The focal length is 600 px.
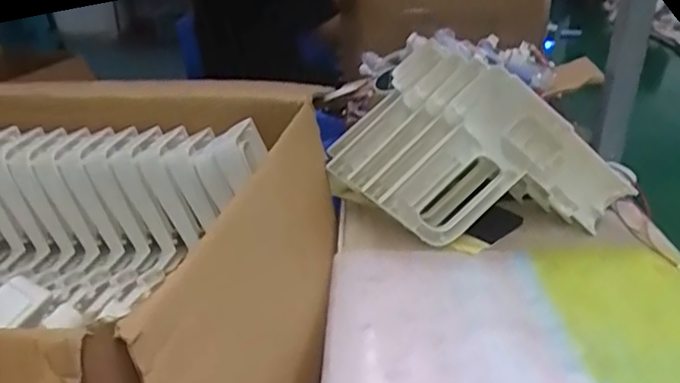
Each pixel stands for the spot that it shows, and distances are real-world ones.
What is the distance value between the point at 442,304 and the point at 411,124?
0.645 feet

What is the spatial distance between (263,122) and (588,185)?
1.141 feet

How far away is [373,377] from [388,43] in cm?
70.1

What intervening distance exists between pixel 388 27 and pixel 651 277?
62.4cm

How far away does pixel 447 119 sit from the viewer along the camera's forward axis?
1.962 ft

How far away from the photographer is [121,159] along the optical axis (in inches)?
25.87

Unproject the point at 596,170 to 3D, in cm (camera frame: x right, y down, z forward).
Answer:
(26.2, -2.1, 61.0)

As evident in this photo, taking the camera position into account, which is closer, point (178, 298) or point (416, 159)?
point (178, 298)

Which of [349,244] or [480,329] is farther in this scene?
[349,244]

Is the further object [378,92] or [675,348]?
[378,92]

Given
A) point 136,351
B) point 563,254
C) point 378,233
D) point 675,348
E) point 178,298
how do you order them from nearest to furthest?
point 136,351 → point 178,298 → point 675,348 → point 563,254 → point 378,233

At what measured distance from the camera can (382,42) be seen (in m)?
1.01

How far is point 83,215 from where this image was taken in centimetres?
68.9

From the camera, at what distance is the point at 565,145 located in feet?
1.93

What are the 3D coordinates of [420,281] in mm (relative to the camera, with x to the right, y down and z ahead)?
(76, 85, 561)

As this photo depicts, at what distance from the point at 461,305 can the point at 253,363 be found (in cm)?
20.1

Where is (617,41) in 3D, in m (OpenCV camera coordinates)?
(0.308, -0.166, 0.663)

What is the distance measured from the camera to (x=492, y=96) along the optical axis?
0.57 m

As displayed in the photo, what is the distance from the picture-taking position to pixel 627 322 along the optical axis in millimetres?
494

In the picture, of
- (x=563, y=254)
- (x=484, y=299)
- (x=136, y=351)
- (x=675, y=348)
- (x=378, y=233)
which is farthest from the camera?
(x=378, y=233)

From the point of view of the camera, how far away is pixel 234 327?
15.74 inches

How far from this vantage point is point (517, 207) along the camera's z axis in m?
0.67

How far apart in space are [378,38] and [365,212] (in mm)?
395
